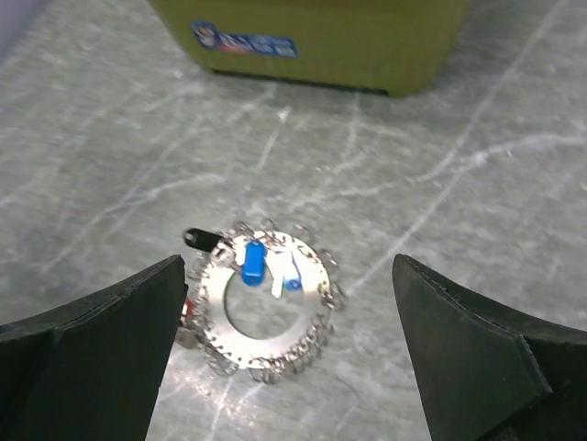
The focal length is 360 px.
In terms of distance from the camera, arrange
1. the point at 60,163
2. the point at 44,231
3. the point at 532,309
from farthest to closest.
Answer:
the point at 60,163
the point at 44,231
the point at 532,309

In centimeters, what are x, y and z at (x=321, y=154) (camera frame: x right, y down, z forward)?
(2.5, -7.5, 42.4)

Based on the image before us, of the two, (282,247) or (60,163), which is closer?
(282,247)

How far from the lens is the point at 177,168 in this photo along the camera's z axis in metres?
0.453

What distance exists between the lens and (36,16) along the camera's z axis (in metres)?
0.612

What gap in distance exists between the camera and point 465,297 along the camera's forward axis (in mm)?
97

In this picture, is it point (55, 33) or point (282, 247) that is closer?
point (282, 247)

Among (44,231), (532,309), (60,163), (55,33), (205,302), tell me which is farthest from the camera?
(55,33)

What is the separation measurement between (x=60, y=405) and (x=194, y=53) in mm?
454

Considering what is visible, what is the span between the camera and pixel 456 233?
0.366 m

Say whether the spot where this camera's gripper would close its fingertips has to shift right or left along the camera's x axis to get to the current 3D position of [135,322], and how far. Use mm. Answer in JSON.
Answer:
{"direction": "left", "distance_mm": 43}

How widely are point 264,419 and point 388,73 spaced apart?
0.373 m

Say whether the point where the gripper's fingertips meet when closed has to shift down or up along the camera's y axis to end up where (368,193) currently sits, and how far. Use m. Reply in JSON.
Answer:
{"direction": "up", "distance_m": 0.046}

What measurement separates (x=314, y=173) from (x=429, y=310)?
0.321m

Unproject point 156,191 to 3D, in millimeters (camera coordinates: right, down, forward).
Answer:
(-178, -34, 446)

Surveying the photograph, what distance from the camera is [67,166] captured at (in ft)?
1.593

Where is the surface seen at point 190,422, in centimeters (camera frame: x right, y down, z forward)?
(-10.7, 19.8, 34.9)

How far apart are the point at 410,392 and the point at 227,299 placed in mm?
201

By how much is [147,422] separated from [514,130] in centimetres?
43.0

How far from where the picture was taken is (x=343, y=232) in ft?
1.269

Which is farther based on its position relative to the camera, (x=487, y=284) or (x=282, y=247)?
(x=282, y=247)

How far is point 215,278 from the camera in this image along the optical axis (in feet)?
1.290

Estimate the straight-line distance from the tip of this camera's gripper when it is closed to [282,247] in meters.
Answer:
0.244

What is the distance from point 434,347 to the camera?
104 mm

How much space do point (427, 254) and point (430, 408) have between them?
0.273 metres

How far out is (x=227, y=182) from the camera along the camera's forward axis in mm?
433

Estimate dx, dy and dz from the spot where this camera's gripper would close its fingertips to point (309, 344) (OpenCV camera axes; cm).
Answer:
(1.4, 10.5, 20.5)
